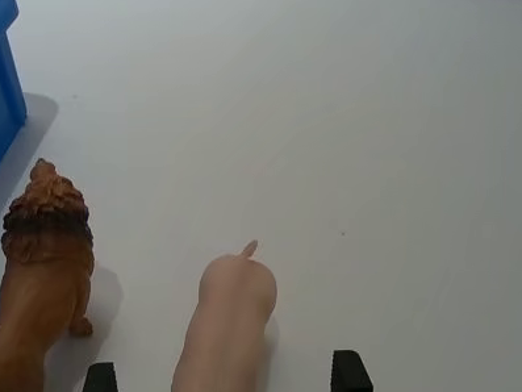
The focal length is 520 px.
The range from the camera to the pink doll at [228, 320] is 18 cm.
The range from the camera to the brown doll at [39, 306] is 17 cm.
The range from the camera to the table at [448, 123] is 34 cm.
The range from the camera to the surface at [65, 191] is 18 cm.
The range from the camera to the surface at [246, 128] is 32 cm.
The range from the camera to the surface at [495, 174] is 32 cm.
